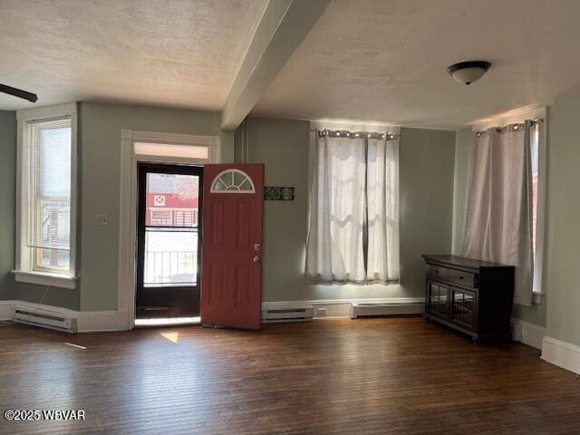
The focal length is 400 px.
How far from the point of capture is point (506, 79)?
11.4 feet

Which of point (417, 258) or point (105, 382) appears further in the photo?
point (417, 258)

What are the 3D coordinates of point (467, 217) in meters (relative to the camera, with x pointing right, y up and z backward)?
(2.33, 0.01, -5.28)

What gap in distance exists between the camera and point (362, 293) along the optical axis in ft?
17.9

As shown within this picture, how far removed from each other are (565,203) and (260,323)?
3.43 metres

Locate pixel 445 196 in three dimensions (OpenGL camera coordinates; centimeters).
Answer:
(220, 30, -568)

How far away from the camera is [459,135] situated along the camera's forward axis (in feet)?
18.5

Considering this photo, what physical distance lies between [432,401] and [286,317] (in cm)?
238

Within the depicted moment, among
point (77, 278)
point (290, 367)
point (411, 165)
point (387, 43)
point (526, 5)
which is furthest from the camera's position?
point (411, 165)

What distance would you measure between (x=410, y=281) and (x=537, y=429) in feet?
9.69

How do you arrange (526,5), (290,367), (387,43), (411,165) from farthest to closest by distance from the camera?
1. (411,165)
2. (290,367)
3. (387,43)
4. (526,5)

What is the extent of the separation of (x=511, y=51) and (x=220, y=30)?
6.78 ft

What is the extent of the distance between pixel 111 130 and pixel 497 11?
395cm

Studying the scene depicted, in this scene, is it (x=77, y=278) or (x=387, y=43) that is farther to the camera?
(x=77, y=278)

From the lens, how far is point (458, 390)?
3229 mm

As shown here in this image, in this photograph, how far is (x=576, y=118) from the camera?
3734 millimetres

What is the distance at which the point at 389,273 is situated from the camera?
211 inches

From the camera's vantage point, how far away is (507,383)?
3.39 meters

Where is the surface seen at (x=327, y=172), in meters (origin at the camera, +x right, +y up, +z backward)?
(0.49, 0.58, -5.19)

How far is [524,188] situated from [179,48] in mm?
3822

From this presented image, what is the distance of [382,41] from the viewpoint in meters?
2.74

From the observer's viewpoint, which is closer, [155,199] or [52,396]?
[52,396]

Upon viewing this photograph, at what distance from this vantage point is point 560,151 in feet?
12.9
